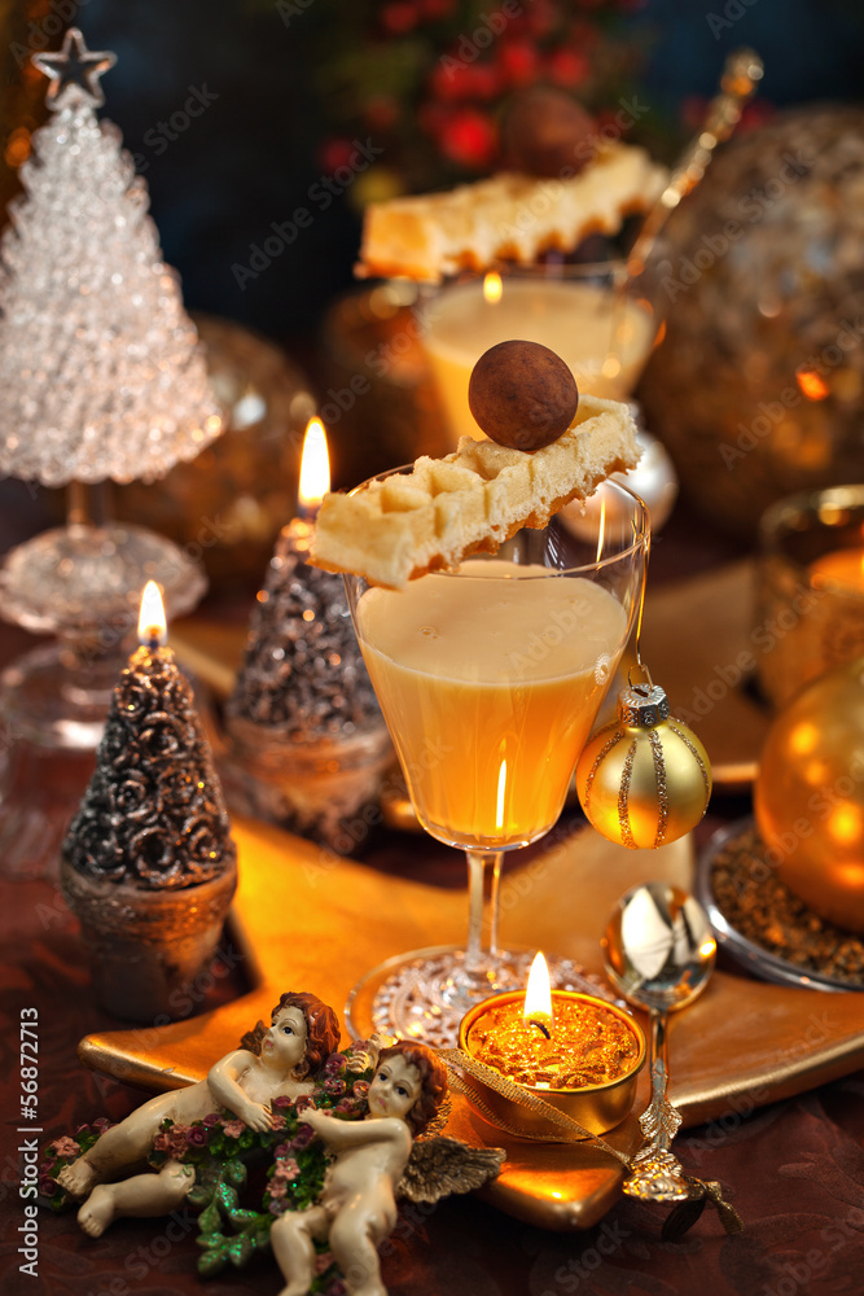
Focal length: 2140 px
How far is the ornate silver cone candle at (150,844) from me, looking through this camera, in m? Number only. Answer: 0.47
Range to the cherub figurine at (197,1100), in m? Number only. Answer: 0.43
Depth estimate for the waffle piece at (470,499), please. I need it in m. Number only. Answer: 0.42
What's the z-distance of the golden spoon at (658,984) from the camera, in m? Number only. Answer: 0.48
Guess how far point (597,858) is from the lens. I need it in m. Number only. Answer: 0.53
Distance, the cherub figurine at (197,1100) to the ornate silver cone candle at (150,844), in m? Number only. Answer: 0.06
